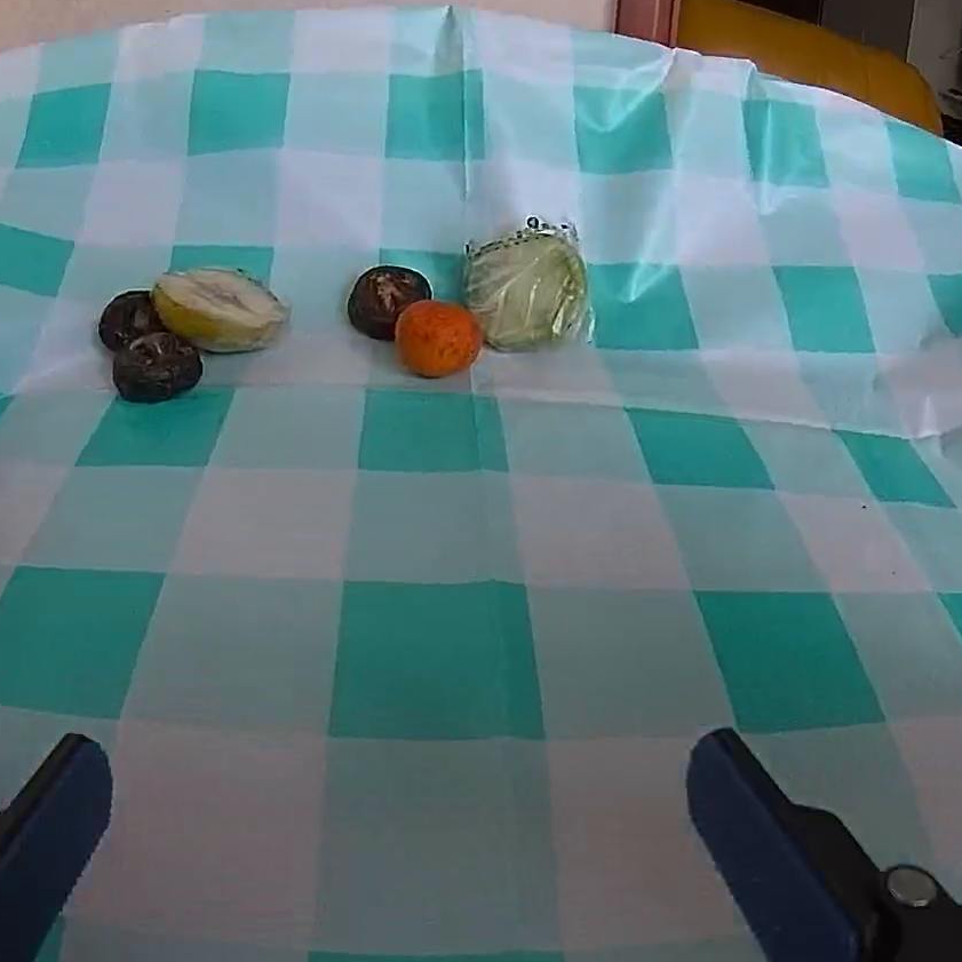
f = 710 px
- For my lab report, what is the width of the large round orange? Round it.
- 0.04 metres.
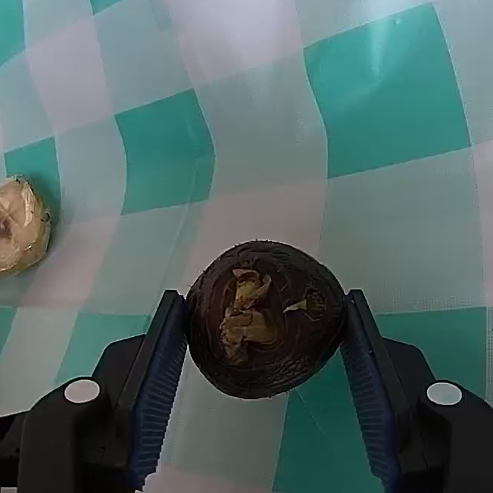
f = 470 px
- For my lab report, what is the width of the dark round fruit? Round it.
- 0.04 metres.
